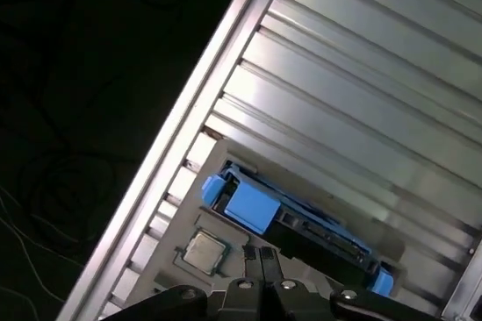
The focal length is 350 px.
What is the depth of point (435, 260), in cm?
35.0
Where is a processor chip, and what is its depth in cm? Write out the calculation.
Pixel: (205, 253)
Endpoints: (189, 243), (219, 261)
Apparent size = sqrt((219 - 189)**2 + (261 - 243)**2) = 35 px
True size ~ 3.4 cm
Depth = focal length * true size / apparent size = 350 * 3.4 / 35 = 34.0 cm
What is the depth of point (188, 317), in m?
0.101
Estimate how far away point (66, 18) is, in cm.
120.1
